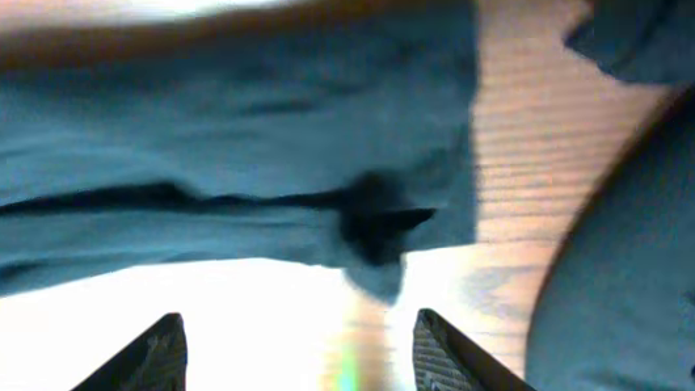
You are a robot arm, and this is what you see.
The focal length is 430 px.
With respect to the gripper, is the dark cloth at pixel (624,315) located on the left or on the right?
right
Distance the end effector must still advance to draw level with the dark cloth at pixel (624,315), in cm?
8.1
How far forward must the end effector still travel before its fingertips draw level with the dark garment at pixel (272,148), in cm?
7.5
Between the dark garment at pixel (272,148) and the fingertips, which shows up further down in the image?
the fingertips
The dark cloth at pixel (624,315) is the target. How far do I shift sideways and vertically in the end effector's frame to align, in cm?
right by 15.0, then down by 6.2
